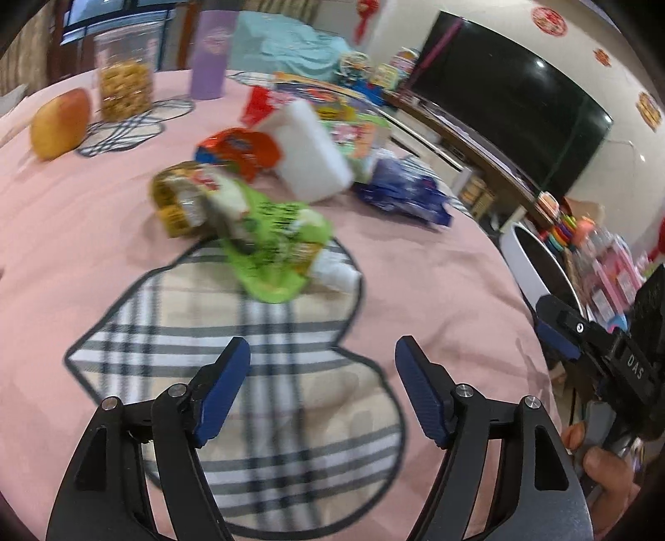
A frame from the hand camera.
Distance between the surface at (233, 331) and the surface at (463, 204) please
Give it in mm. No need to be exact. Say it as you would aloud. Answer: one thousand four hundred sixty-five millimetres
Depth reading at the surface at (233, 331)? Give it in mm. No need to be exact. Say it as you would aloud. Answer: one hundred thirty-one millimetres
For the surface at (511, 311) and the surface at (434, 369), whose distance to the camera is larger? Answer: the surface at (511, 311)
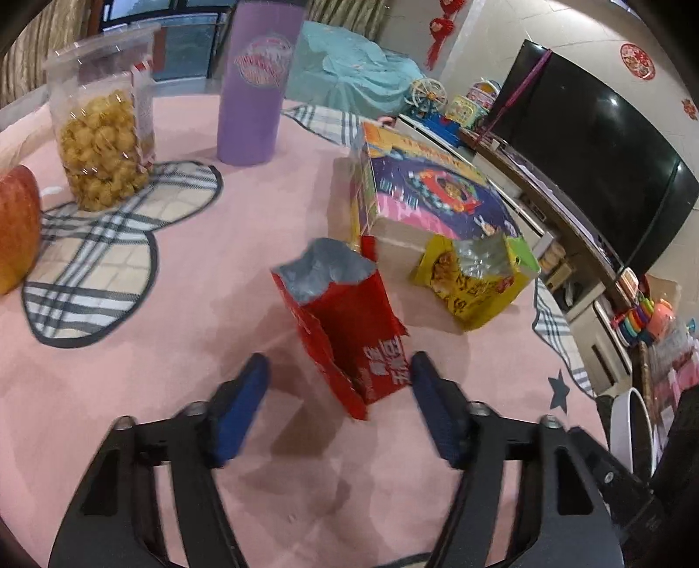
Distance between the surface at (380, 262) and the surface at (424, 391) please
Give it in mm. No need to be exact. Say it as you would aloud. Answer: one hundred seven millimetres
Depth reading at the surface at (349, 316)? Give it in mm. No need to be exact. Say it as you would aloud. Answer: ninety-one millimetres
For the surface at (113, 240) and the surface at (291, 415), whose distance to the camera is larger? Answer: the surface at (113, 240)
